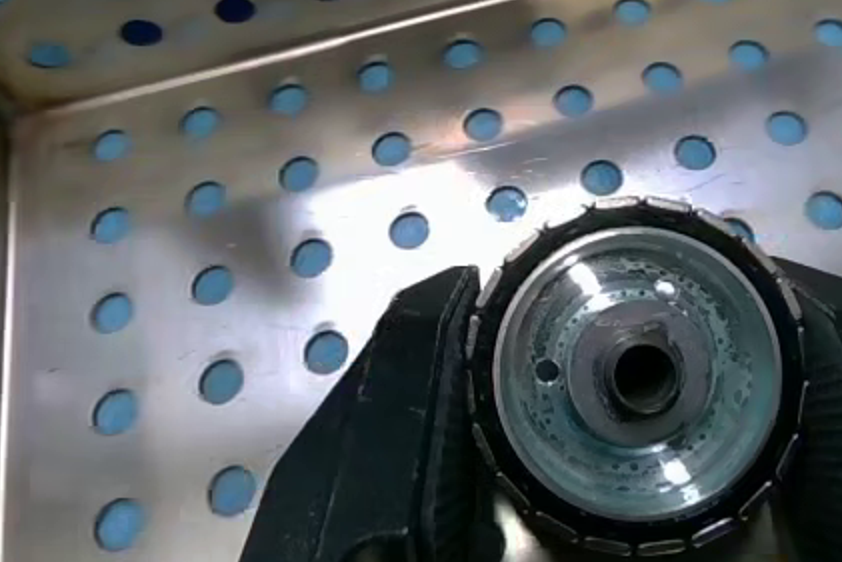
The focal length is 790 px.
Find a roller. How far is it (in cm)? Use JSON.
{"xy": [637, 373], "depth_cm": 8.4}
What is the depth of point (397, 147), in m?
0.12
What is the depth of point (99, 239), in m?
0.12
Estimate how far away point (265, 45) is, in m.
0.13
